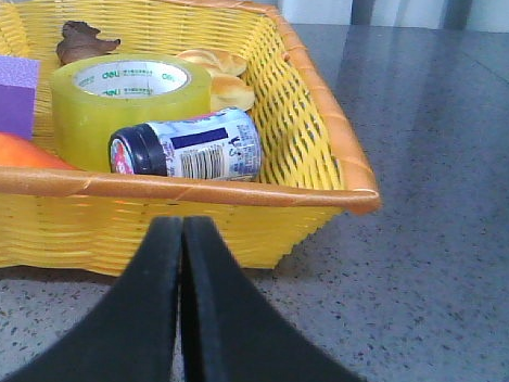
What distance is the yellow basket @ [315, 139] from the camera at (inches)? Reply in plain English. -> The yellow basket @ [315, 139] sits about 11.7 in away.
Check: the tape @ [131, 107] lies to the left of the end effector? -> yes
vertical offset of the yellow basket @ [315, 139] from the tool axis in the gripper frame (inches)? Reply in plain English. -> The TCP, moving up or down in the gripper's frame to center on the yellow basket @ [315, 139], needs to go 1.6 in down.
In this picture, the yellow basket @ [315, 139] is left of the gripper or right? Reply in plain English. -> My answer: right.
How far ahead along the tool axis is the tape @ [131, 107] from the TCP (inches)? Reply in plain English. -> 8.3 in forward.
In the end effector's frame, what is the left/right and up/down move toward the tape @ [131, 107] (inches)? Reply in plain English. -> Aligning the claw with the tape @ [131, 107] in gripper coordinates takes 1.4 in left and 1.3 in down.
